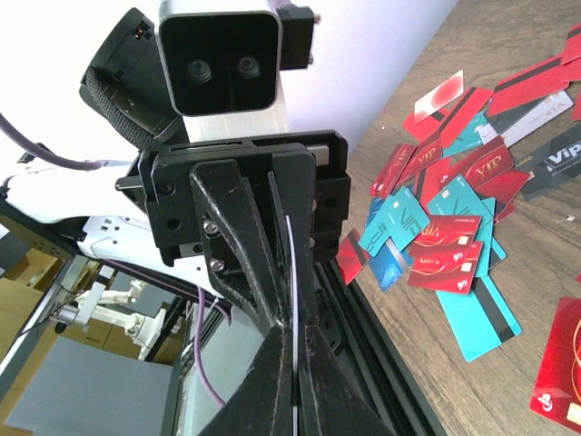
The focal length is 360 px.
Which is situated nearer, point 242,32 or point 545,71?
point 242,32

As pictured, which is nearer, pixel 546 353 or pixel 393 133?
pixel 546 353

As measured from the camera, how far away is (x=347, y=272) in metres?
0.52

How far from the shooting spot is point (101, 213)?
1.214 ft

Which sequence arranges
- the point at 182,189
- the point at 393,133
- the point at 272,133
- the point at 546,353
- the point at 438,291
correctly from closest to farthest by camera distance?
the point at 182,189 → the point at 272,133 → the point at 546,353 → the point at 438,291 → the point at 393,133

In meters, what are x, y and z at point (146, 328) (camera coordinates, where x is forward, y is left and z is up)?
(1.367, 0.552, -0.428)

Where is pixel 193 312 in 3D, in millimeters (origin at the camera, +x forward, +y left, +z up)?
(1205, 324, -324)

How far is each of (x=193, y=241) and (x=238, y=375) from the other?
0.56 meters

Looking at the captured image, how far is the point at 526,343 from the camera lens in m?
0.27

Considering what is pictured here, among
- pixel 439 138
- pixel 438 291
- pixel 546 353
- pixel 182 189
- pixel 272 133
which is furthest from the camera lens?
pixel 439 138

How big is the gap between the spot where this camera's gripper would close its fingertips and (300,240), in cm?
4.3

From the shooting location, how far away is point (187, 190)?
0.16m

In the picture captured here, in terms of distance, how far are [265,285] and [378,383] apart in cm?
31.4

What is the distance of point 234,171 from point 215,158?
1.2 centimetres

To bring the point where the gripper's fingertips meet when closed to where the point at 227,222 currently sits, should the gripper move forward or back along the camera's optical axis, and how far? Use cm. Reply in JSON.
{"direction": "forward", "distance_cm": 3.7}

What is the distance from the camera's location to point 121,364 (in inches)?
70.82

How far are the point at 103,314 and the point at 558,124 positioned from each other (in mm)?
1428

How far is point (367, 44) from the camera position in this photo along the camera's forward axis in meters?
0.69

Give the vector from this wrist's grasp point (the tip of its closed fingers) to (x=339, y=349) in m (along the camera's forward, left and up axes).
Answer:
(0.348, -0.062, -0.130)

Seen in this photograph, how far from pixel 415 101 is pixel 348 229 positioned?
0.790ft

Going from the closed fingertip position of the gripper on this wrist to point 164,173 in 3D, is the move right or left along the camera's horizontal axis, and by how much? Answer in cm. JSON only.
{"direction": "left", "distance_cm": 5.5}

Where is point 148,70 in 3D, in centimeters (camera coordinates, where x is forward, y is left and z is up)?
(20.1, 8.0, 8.4)

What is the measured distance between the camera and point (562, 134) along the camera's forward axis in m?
0.33

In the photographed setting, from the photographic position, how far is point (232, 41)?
4.92 inches

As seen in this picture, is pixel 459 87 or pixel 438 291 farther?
pixel 459 87

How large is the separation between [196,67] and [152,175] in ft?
0.17

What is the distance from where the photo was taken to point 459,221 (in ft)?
1.23
